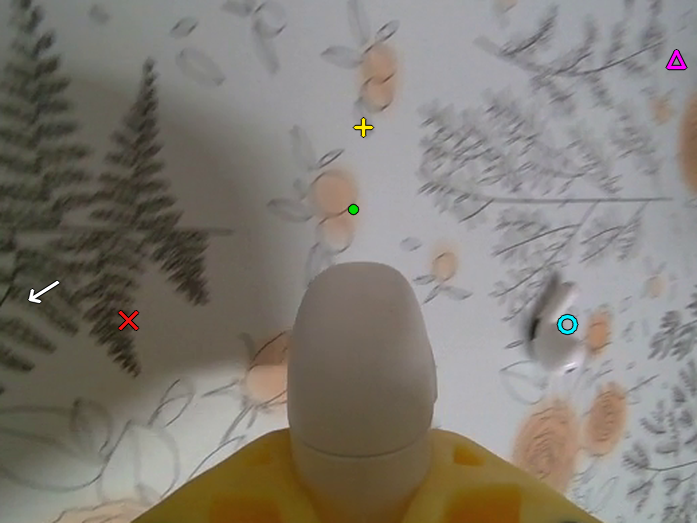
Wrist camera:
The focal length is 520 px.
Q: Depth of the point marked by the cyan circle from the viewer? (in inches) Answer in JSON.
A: {"answer_in": 7.5}
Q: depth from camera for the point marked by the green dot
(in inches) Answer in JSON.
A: {"answer_in": 5.3}
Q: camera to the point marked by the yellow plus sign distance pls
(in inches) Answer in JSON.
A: {"answer_in": 5.3}
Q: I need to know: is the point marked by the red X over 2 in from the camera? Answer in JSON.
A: {"answer": true}
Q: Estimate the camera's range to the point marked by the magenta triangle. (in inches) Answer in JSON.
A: {"answer_in": 9.2}
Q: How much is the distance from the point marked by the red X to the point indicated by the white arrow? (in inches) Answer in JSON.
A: {"answer_in": 0.7}
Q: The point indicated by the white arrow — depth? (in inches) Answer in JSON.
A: {"answer_in": 3.7}
